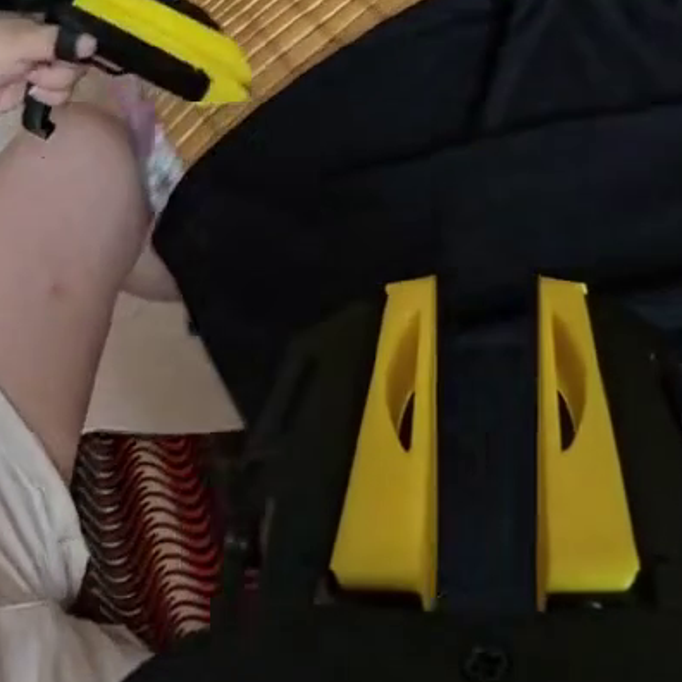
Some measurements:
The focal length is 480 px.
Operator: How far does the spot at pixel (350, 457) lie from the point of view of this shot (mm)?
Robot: 79 millimeters
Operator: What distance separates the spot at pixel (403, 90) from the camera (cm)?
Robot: 26.9 centimeters
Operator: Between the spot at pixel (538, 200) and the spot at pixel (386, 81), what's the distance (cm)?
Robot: 12.8 centimeters
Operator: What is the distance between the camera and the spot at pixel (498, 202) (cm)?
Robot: 23.3 centimeters
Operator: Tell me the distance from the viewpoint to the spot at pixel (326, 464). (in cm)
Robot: 7.9 centimeters
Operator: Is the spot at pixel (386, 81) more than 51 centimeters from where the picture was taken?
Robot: No
